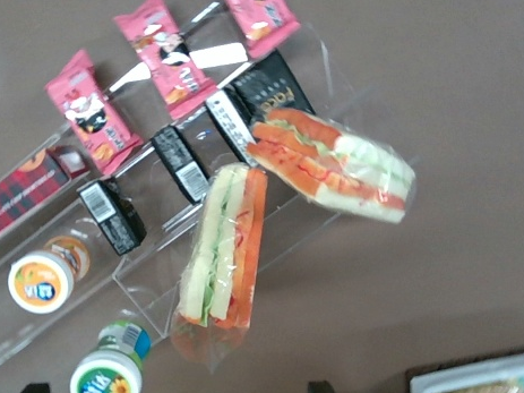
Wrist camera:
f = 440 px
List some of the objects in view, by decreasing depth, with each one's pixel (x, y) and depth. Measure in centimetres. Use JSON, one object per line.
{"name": "pink snack packet", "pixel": [75, 92], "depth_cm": 45.5}
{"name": "black small box", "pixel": [116, 215], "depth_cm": 40.4}
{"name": "black small box", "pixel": [271, 83], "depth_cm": 39.7}
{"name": "black small box", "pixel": [191, 178], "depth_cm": 39.5}
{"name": "white orange-label jar", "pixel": [41, 281], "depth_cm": 39.1}
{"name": "wrapped sandwich", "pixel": [212, 317], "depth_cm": 30.6}
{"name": "wrapped sandwich", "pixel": [335, 168], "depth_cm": 28.4}

